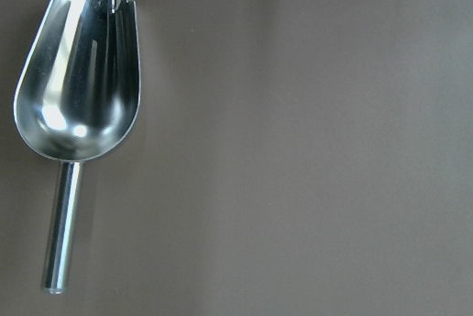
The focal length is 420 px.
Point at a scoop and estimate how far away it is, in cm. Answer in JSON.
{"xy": [78, 92], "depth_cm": 34.3}
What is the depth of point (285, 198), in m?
0.35
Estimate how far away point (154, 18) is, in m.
0.36
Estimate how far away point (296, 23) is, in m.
0.36
